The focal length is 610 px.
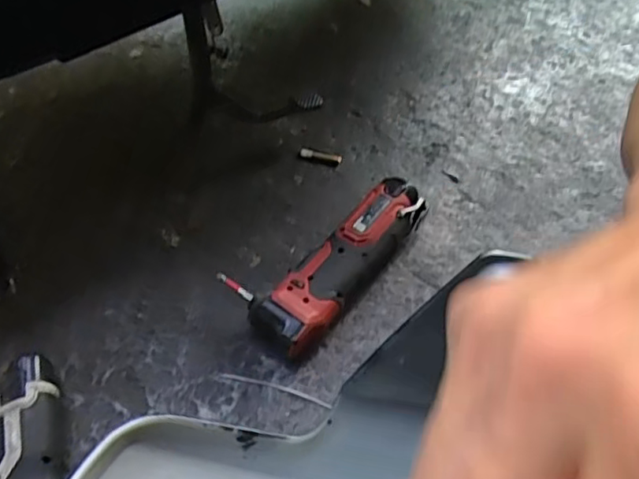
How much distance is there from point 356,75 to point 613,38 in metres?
0.522

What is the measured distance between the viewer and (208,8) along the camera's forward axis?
24.78 inches

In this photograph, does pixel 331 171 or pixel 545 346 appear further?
pixel 331 171

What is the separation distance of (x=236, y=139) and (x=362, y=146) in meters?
0.150

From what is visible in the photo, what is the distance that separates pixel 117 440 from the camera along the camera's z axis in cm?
26.2

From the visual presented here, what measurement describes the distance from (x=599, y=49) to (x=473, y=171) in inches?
17.05

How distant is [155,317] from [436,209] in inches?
13.00

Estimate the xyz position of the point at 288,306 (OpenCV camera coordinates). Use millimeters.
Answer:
(-29, 63, 576)

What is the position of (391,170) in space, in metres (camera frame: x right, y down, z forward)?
(0.086, -0.082, 0.718)

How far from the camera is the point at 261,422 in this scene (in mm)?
564

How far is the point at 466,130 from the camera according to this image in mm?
785

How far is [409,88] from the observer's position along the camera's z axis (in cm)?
80.9

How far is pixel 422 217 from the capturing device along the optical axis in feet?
2.208

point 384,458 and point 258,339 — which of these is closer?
point 384,458

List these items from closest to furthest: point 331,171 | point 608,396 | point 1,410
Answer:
1. point 608,396
2. point 1,410
3. point 331,171

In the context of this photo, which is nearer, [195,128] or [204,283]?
[204,283]

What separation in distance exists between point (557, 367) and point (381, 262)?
0.520 meters

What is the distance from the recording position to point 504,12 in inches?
40.76

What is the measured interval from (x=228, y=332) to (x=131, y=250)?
141 mm

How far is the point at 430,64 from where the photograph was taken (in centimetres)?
85.4

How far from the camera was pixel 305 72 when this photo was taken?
783 mm

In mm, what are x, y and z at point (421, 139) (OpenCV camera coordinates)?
(129, -127, 767)

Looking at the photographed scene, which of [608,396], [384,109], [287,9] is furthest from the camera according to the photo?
[287,9]
